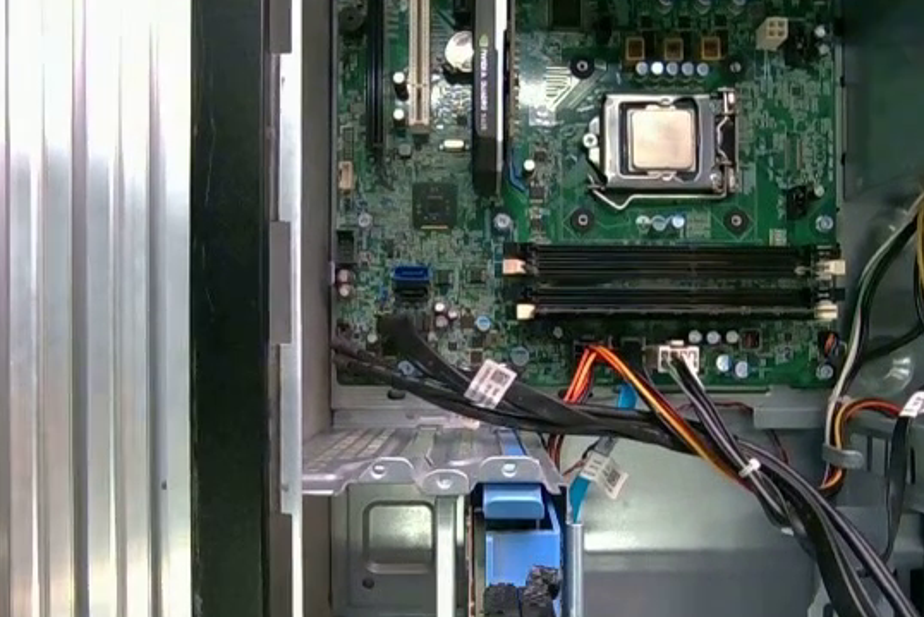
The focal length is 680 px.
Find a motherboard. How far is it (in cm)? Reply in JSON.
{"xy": [586, 114], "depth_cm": 33.0}
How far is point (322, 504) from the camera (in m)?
0.33
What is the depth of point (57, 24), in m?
0.34
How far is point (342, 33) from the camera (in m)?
0.33
